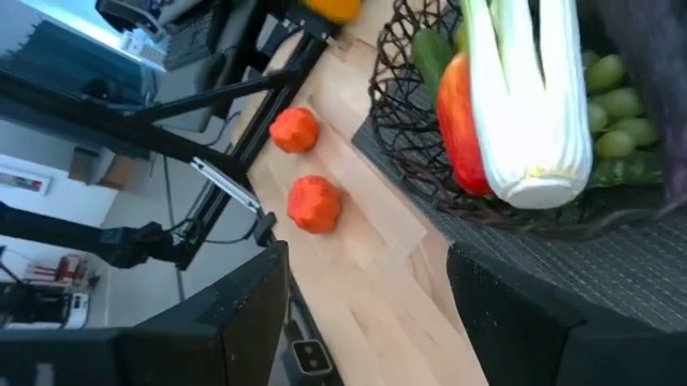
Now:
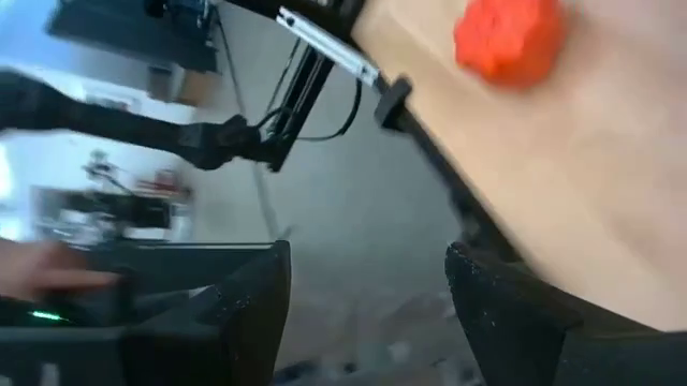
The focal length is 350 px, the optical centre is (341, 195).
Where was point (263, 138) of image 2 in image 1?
[175, 242]
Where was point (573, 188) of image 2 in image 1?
[340, 293]
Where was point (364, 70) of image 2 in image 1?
[250, 204]
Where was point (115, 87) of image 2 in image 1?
[32, 165]
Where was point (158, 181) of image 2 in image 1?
[60, 267]
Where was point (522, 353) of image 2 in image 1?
on the gripper
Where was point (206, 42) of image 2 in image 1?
hidden
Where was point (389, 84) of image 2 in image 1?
[264, 215]
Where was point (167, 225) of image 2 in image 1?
[64, 319]
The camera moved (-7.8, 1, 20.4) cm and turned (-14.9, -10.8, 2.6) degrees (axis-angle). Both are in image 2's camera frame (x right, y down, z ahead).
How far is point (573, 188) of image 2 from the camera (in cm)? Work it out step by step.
Same point in image 1: (340, 293)
Lens distortion: small
Without the rotation = (340, 293) rotated by (14.9, 10.8, -2.6) degrees = (408, 199)
Disparity in x = 408 − 573 = -165 px
Pixels from centre = 408 − 341 = 67 px
Depth = (focal length × move right − pixels from centre × move ahead) ÷ disparity = (350 × (-7.8) − 67 × 20.4) ÷ (-165) = (-2730 − 1366.8) ÷ (-165) = -4096.8 ÷ (-165) = 24.8 cm
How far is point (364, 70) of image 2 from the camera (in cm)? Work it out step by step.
Same point in image 1: (250, 204)
Lens distortion: small
Without the rotation = (250, 204) rotated by (14.9, 10.8, -2.6) degrees = (315, 115)
Disparity in x = 315 − 364 = -49 px
Pixels from centre = 315 − 341 = -26 px
Depth = (focal length × move right − pixels from centre × move ahead) ÷ disparity = (350 × (-7.8) − (-26) × 20.4) ÷ (-49) = (-2730 − (-530.4)) ÷ (-49) = -2199.6 ÷ (-49) = 44.9 cm
